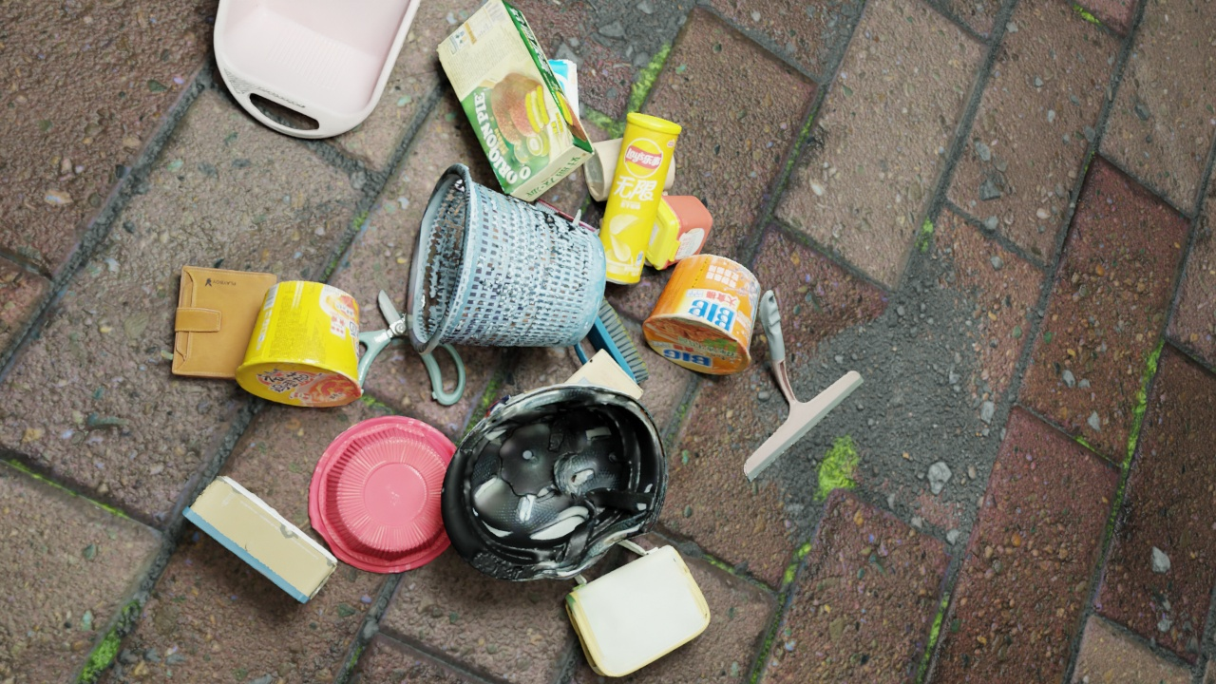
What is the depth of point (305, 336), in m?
0.96
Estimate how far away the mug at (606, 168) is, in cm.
120.8
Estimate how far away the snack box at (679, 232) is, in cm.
120.0
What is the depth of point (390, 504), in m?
1.01
